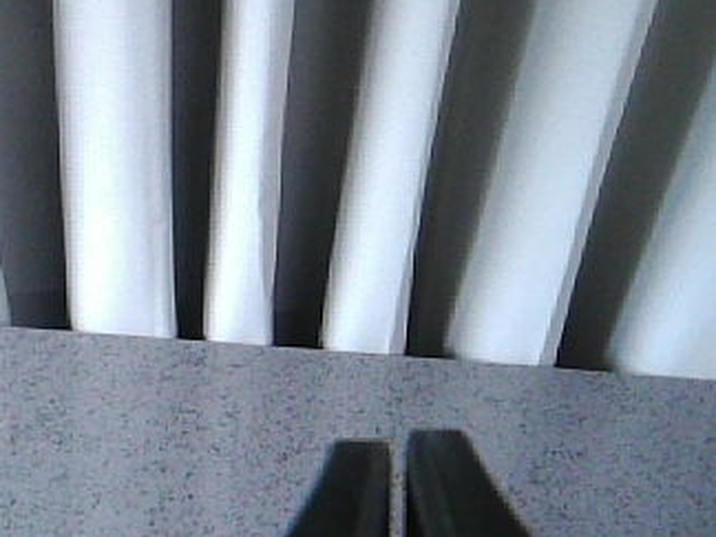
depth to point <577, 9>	51.6 cm
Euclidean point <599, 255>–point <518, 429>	11.8 cm
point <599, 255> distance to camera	65.2 cm
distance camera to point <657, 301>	64.7 cm
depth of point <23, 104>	59.2 cm
